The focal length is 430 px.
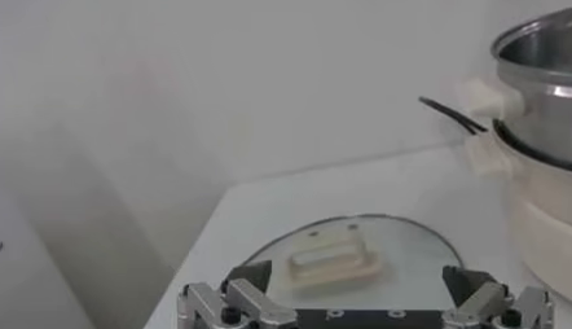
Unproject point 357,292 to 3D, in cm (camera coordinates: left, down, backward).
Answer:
(-7.8, 13.7, -45.1)

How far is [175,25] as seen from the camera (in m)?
0.688

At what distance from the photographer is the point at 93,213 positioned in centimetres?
88.8

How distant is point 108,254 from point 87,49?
42.5 cm

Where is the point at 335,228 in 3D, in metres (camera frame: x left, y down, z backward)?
(-0.068, 0.086, -0.569)

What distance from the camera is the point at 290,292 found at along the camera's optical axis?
468 mm

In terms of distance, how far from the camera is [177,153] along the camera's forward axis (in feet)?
2.599

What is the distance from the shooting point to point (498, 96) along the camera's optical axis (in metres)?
0.330

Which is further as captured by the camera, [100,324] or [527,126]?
[100,324]

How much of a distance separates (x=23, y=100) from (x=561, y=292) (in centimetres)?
86.3

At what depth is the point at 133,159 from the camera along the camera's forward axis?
816mm

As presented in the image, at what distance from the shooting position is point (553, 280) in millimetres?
357

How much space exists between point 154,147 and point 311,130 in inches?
11.31

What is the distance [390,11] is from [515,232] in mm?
372

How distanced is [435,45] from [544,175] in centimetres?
36.0

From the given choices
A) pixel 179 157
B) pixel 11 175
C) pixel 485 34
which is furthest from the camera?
pixel 11 175

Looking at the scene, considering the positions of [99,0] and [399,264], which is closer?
[399,264]

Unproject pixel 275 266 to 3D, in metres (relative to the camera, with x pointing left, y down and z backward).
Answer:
(0.013, 0.127, -0.538)

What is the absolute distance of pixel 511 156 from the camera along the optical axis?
0.347 m

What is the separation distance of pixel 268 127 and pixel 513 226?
0.437 m

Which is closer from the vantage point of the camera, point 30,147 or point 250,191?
point 250,191

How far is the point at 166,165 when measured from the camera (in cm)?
80.8

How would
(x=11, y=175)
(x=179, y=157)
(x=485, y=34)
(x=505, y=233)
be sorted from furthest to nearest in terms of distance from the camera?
(x=11, y=175)
(x=179, y=157)
(x=485, y=34)
(x=505, y=233)
